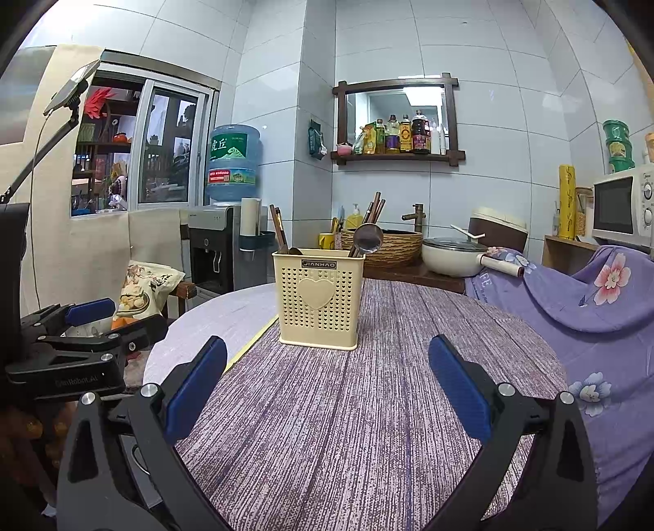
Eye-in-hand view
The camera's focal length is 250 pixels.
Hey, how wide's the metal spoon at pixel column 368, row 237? 4.5cm
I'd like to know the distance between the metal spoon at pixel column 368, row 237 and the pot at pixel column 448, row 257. 60.3cm
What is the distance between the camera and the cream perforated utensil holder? 38.1cm
